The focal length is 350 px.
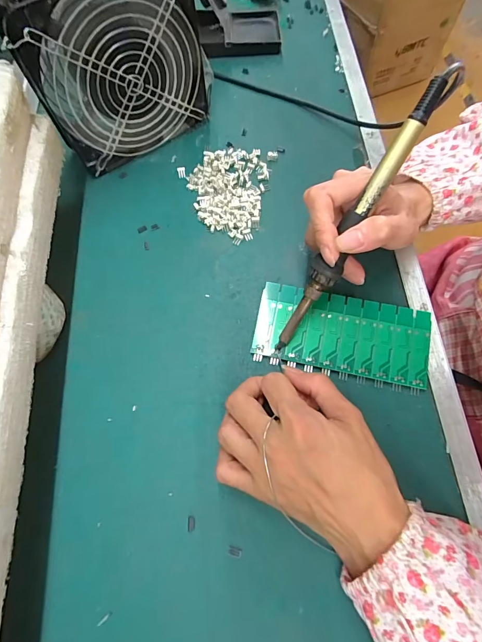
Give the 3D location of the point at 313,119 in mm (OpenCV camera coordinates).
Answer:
(82, -228, 381)

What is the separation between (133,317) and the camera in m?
0.304

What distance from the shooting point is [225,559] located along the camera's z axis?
0.238 m

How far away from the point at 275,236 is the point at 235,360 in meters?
0.130

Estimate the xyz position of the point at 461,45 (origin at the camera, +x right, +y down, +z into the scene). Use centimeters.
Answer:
(106.2, -132.4, 159.7)

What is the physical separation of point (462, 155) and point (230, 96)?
0.260 meters

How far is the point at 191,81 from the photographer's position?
33.7cm

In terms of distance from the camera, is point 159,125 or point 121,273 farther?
point 159,125

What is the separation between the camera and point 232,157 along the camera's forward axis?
360 mm

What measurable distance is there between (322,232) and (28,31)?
247 mm

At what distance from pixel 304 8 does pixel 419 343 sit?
0.486 metres

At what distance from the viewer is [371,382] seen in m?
0.276

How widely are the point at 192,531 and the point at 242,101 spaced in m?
0.430

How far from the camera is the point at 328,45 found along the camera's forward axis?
1.411 ft

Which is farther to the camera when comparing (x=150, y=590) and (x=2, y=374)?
(x=150, y=590)

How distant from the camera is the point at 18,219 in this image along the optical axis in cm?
23.8

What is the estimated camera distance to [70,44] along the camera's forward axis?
25.4 centimetres

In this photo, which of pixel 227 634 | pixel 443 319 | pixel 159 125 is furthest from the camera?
pixel 443 319

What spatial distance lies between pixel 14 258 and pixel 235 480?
20.5cm

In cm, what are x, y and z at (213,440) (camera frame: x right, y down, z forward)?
(-2.1, 9.1, 26.9)

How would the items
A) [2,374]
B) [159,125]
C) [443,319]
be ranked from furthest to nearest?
1. [443,319]
2. [159,125]
3. [2,374]

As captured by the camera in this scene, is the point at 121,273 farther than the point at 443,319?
No

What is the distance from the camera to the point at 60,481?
261 millimetres
